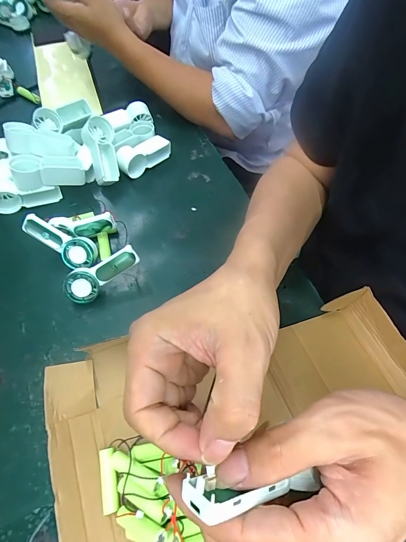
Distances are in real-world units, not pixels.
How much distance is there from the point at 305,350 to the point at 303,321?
44 mm

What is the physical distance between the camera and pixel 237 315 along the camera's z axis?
0.172m

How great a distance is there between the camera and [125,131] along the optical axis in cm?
50.0

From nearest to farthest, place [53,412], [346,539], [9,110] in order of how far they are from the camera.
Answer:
[346,539]
[53,412]
[9,110]

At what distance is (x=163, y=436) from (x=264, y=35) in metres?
0.504

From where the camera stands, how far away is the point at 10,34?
2.719ft

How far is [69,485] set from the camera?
0.269 meters

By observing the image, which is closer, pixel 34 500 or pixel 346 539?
pixel 346 539

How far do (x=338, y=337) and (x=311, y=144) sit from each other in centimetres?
20.6

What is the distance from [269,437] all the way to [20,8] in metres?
1.195

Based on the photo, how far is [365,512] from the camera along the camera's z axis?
0.129 m

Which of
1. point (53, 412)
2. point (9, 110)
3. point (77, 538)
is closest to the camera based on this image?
point (77, 538)

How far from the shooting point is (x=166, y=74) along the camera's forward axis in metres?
0.526

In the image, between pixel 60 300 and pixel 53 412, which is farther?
pixel 60 300

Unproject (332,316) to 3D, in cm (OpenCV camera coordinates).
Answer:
(15.4, 5.4, 36.8)

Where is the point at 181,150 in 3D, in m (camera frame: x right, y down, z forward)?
(-0.036, -0.203, 0.521)

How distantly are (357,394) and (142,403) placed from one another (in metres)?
0.115

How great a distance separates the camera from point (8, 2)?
838 mm

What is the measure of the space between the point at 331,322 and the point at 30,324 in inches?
13.76

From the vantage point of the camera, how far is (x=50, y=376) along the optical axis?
0.308 metres

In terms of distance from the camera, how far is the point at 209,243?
0.427m

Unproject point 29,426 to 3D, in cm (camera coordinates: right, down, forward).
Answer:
(-17.2, 15.4, 30.8)

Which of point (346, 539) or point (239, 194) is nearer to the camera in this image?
point (346, 539)
